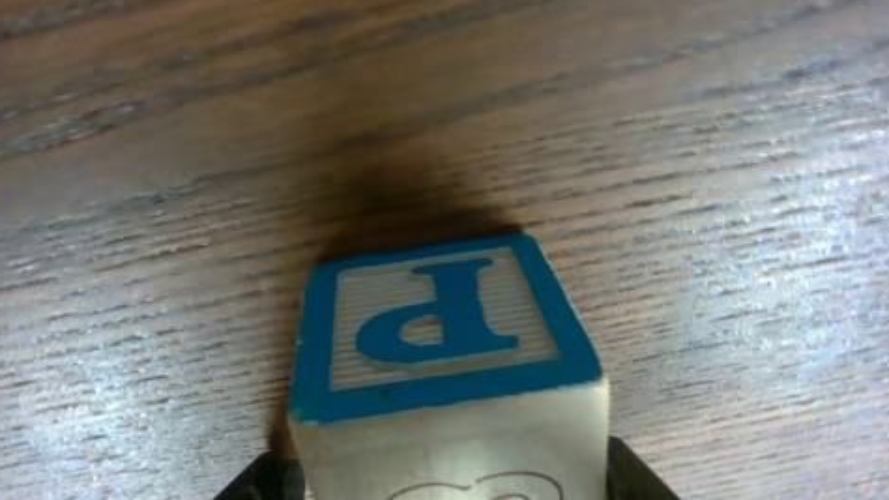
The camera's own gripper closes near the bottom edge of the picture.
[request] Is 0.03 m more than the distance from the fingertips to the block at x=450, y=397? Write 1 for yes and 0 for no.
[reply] 0
